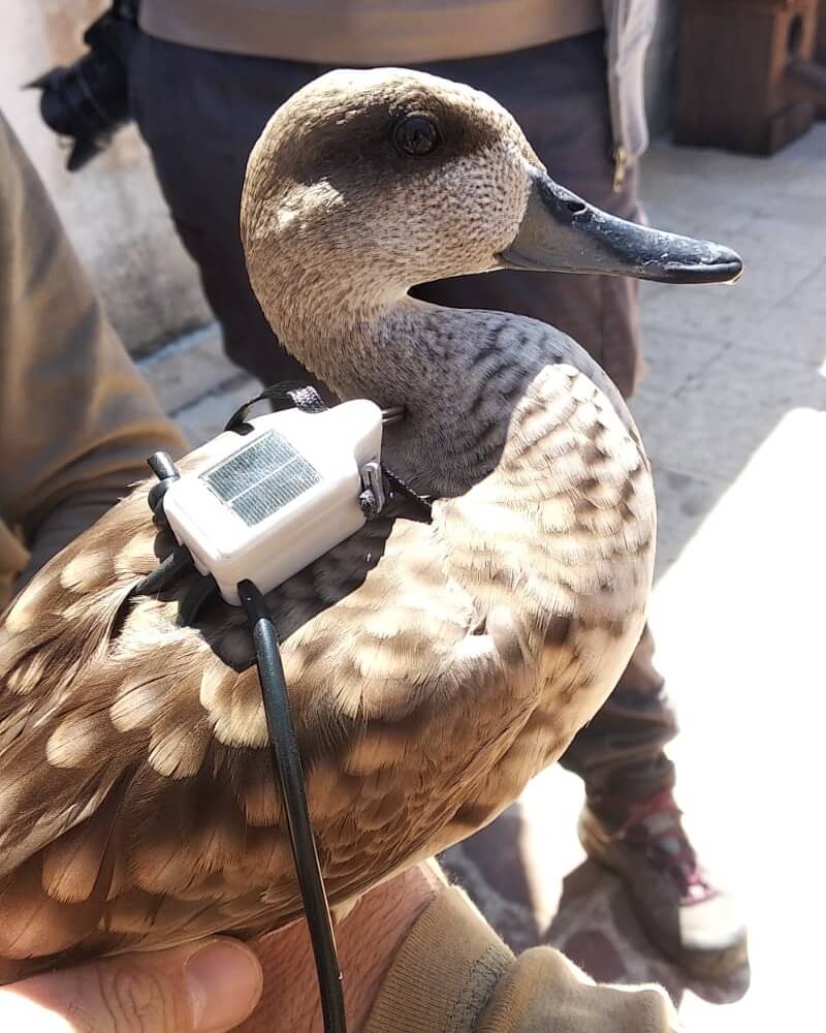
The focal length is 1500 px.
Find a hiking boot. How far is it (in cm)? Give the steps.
Position in the image: (666, 882)
Edges: (602, 797), (732, 971)
Size in the image = √((732 − 602)² + (971 − 797)²) = 217 px
Actual size ≈ 21.0 cm
Distance from the camera = focal length × actual size ÷ size in the image = 1500 × 21.0 ÷ 217 = 145.2 cm
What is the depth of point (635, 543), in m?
0.925
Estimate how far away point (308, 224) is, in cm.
94.6
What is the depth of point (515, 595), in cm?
88.8
